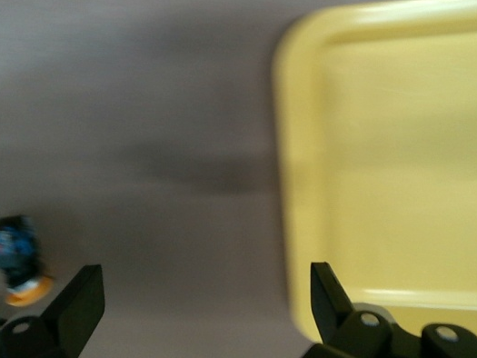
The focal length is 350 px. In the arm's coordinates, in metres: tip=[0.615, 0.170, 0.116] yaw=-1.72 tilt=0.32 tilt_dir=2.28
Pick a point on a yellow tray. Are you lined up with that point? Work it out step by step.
Yellow tray: at (396, 94)
Spot straight below the gripper: (247, 164)
Offset right in the image ≈ 0.101 m
Offset up in the image ≈ 0.060 m
Image right, in the arm's axes = (cos(yaw), sin(yaw)) = (cos(-1.72), sin(-1.72)) = (-0.149, -0.989)
Image up, in the arm's axes = (-sin(yaw), cos(yaw)) = (0.989, -0.149)
Move = offset right * image right + offset up * image up = 0.101 * (-0.149, -0.989) + 0.060 * (0.989, -0.149) = (0.044, -0.109) m
New position = tip + move = (0.615, 0.170) + (0.044, -0.109) = (0.659, 0.061) m
Distance to move = sqrt(0.044^2 + (-0.109)^2) = 0.118 m
Lined up (within 0.02 m)? 0.118 >= 0.02, so no
